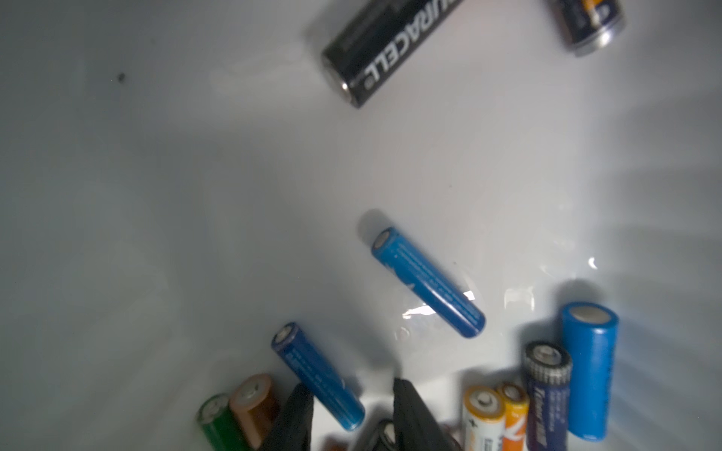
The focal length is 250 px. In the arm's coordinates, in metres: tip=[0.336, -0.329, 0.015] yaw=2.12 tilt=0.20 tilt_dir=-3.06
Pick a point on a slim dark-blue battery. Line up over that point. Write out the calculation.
Slim dark-blue battery: at (317, 375)
Where the gripper would land: (354, 380)
Gap right in the picture ≈ -0.013 m
Gap up in the picture ≈ 0.011 m
Picture right, in the arm's axes = (cos(yaw), sin(yaw)) = (cos(2.12), sin(2.12)) = (-0.522, 0.853)
Picture up, in the arm's axes = (-sin(yaw), cos(yaw)) = (-0.853, -0.522)
Move = gap right · picture right + gap up · picture up = -0.013 · (-0.522, 0.853) + 0.011 · (-0.853, -0.522) = (-0.003, -0.017) m
Goal = tip + move = (0.336, -0.329) + (-0.003, -0.017) = (0.333, -0.346) m
Distance to move = √((-0.003)² + (-0.017)²) = 0.017 m
Lined up before moving (within 0.02 m)? 0.017 < 0.02, so yes
